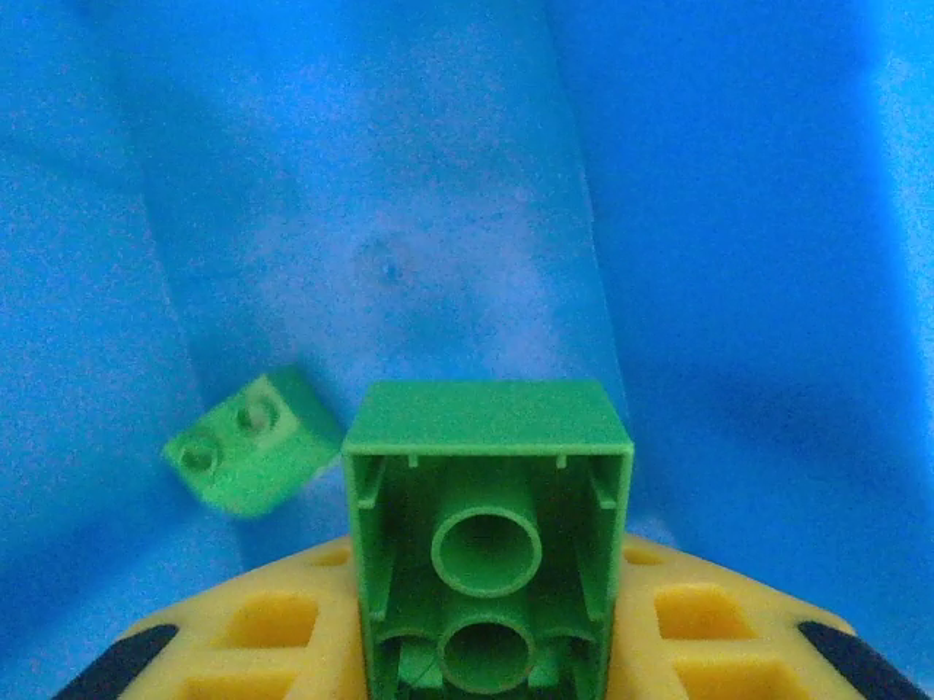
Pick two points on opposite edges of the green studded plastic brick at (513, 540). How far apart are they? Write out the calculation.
True size ~ 3.2 cm
Edges: (353, 540), (622, 540)
Size in the image = 622 - 353 = 269 px
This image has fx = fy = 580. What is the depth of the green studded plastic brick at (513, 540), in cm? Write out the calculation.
Distance from the camera = focal length * true size / size in the image = 580 * 3.2 / 269 = 6.9 cm
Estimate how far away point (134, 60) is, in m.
0.16
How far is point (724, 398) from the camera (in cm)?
11.7
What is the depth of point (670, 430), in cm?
14.9
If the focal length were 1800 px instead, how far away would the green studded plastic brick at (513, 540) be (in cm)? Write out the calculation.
Distance from the camera = focal length * true size / size in the image = 1800 * 3.2 / 269 = 21.4 cm
